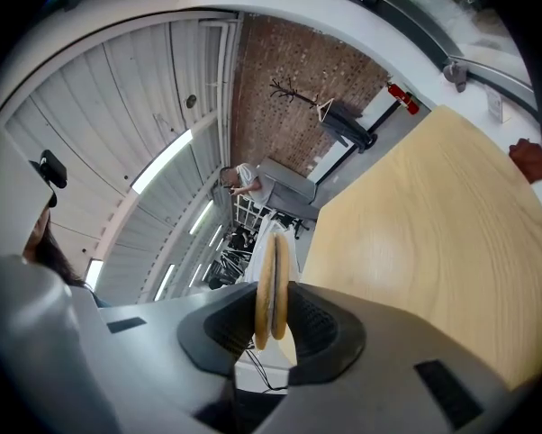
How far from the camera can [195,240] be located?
4.822 meters

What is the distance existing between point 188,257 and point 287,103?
5479 millimetres

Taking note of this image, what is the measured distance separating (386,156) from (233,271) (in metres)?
1.518

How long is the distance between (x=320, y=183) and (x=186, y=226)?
4.079 m

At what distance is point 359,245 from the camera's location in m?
0.307

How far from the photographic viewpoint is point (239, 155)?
11.842 feet

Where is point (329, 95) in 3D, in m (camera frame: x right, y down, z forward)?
(0.897, -1.876, 1.592)

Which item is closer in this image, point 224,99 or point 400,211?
point 400,211

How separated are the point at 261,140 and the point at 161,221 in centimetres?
297.6

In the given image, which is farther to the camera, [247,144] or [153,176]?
[247,144]

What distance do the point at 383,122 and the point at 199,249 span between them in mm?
6271

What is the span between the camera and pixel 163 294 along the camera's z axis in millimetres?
3357

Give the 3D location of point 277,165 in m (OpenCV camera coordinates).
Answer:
(0.162, -1.277, 3.239)

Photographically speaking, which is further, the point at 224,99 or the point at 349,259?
the point at 224,99

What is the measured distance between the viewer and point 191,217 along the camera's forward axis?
3.870 m

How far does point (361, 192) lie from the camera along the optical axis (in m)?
0.394

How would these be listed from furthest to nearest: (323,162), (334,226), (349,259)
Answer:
(323,162)
(334,226)
(349,259)

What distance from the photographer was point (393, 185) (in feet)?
0.867

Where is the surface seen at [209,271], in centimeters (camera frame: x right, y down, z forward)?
(-238.4, 209.8, 483.9)

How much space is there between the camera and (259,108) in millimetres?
2257

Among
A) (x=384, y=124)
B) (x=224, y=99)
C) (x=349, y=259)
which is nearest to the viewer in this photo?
(x=349, y=259)

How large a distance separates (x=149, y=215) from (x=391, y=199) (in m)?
3.323

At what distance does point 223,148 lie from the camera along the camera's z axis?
3.099m
